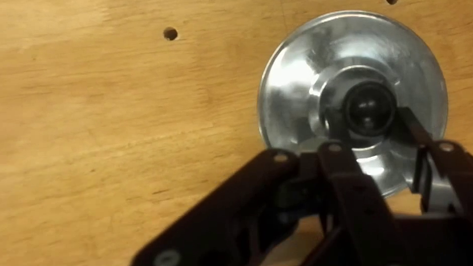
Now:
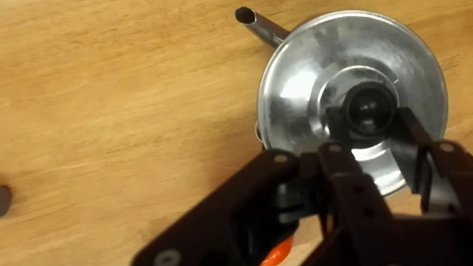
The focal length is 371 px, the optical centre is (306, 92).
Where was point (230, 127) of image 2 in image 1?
out of view
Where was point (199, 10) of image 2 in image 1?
[133, 218]
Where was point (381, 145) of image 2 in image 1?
moved
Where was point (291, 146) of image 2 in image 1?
moved
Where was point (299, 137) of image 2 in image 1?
moved
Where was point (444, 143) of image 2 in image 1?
on the gripper
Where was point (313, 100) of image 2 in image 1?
moved
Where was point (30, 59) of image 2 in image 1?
out of view
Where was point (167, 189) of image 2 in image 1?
out of view
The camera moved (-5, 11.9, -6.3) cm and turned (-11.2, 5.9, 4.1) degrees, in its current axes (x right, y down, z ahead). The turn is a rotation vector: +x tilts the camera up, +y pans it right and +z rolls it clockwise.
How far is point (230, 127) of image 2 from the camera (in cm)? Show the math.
Match in image 1: out of view, so can't triangulate
Depth ≈ 35.0 cm
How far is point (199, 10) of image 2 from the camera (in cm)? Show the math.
Match in image 1: (133, 218)
Lens distortion: small
Corrected for the turn = (133, 218) rotated by (11.2, -5.9, -4.1) degrees = (101, 159)
Parallax in y = 159 - 10 = 149 px
Pixels from centre = 159 - 92 = 67 px
Depth = (focal length × move down - pixels from centre × move ahead) / parallax = (371 × 11.9 - 67 × (-6.3)) / 149 = (4414.9 - (-422.1)) / 149 = 4837 / 149 = 32.5 cm
